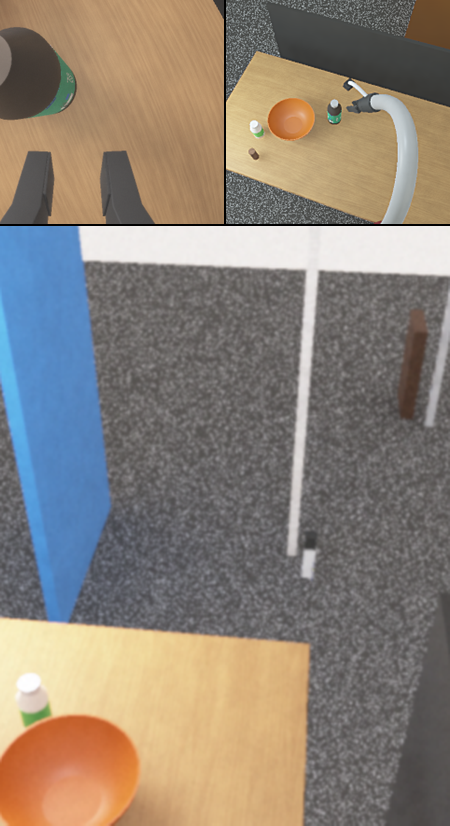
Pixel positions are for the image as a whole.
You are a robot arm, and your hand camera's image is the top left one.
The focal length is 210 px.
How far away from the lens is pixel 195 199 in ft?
0.753

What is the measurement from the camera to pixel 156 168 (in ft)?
0.741

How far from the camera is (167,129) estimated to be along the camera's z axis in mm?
225

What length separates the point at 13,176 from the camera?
0.219 meters

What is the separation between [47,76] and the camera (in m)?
0.112

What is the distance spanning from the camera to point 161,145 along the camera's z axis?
8.87 inches

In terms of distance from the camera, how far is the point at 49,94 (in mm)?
118

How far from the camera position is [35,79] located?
105 mm
